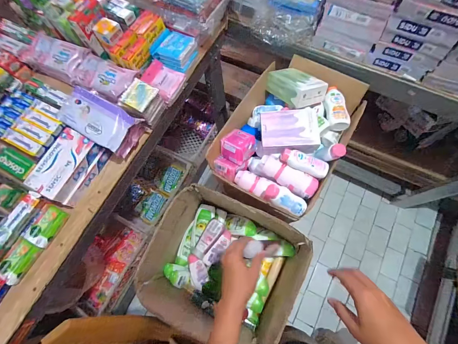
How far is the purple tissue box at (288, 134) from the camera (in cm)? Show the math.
Endpoints: (260, 131), (319, 131)
Physical span ≈ 16.6 cm
Apparent span = 319 − 260 = 59 px
Focal length ≈ 230 px
Depth = focal length × physical span ÷ apparent span = 230 × 16.6 ÷ 59 = 64.7 cm
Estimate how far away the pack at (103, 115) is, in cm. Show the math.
Endpoints: (66, 100), (125, 137)
Physical span ≈ 17.1 cm
Apparent span = √((125 − 66)² + (137 − 100)²) = 70 px
Depth = focal length × physical span ÷ apparent span = 230 × 17.1 ÷ 70 = 56.2 cm
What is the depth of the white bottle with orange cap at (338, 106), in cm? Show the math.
Endpoints: (329, 86), (341, 131)
Physical span ≈ 13.9 cm
Apparent span = √((341 − 329)² + (131 − 86)²) = 47 px
Depth = focal length × physical span ÷ apparent span = 230 × 13.9 ÷ 47 = 68.0 cm
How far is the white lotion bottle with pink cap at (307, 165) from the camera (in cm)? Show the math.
Endpoints: (281, 152), (327, 172)
Physical span ≈ 13.2 cm
Apparent span = √((327 − 281)² + (172 − 152)²) = 50 px
Depth = focal length × physical span ÷ apparent span = 230 × 13.2 ÷ 50 = 60.7 cm
